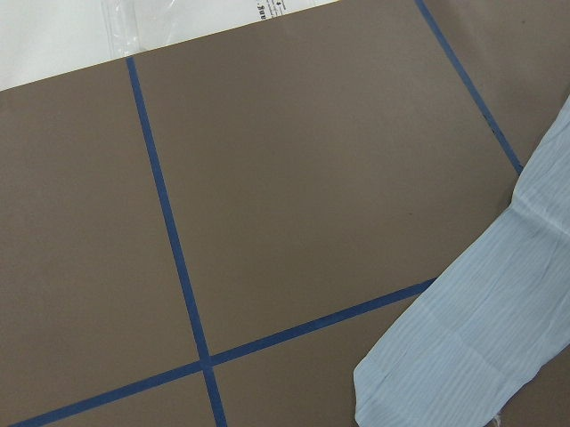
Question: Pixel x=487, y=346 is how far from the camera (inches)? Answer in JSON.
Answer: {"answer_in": 16.1}

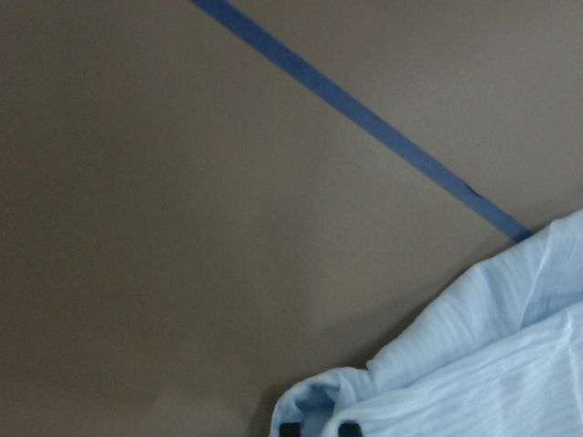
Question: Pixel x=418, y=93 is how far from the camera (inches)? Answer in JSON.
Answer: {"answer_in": 8.2}

